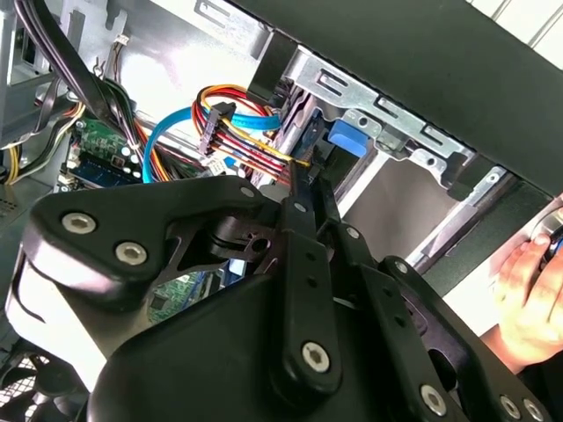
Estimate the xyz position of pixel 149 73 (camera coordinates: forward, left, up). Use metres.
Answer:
(0.290, 0.110, 0.113)

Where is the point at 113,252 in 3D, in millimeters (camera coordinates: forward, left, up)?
(68, 33, -9)

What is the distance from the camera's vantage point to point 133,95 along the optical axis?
299mm

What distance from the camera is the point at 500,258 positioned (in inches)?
14.89

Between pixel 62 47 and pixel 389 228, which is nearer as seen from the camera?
pixel 62 47

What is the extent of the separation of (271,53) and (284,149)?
0.05 m

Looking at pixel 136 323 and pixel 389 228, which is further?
pixel 389 228

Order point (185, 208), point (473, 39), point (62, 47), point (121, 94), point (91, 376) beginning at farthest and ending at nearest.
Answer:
point (121, 94) > point (62, 47) > point (473, 39) > point (185, 208) > point (91, 376)

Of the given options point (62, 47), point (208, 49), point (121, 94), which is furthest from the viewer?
point (208, 49)

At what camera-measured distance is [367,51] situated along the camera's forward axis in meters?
0.12

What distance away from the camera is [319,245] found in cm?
9.8

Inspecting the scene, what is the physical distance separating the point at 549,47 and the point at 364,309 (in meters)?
0.30

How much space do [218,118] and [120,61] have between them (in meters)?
0.19

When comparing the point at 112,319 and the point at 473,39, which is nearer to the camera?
the point at 112,319

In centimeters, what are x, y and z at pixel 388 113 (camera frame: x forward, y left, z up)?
(13.0, -4.1, 3.6)

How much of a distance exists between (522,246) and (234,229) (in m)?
0.37

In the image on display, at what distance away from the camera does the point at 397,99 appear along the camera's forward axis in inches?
4.89

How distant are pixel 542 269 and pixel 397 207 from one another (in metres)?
0.22

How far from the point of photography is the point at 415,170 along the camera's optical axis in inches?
9.32

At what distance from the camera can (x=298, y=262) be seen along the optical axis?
8.7 centimetres

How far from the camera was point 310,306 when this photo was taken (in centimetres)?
7.6

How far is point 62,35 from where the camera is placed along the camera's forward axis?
16.2 cm

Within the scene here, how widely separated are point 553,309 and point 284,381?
1.233 ft
